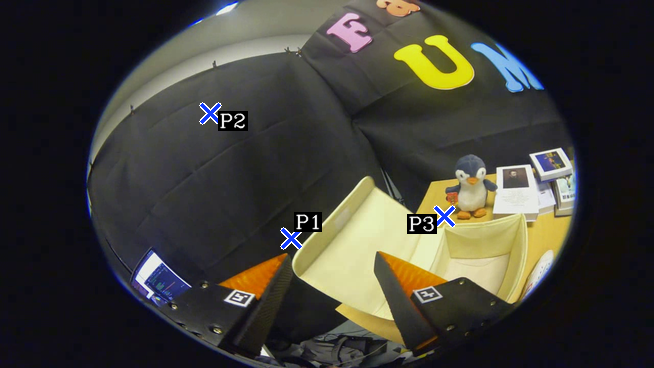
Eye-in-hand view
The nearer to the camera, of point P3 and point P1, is point P3.
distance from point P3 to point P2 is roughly 1.124m
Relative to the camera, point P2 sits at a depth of 0.523m.
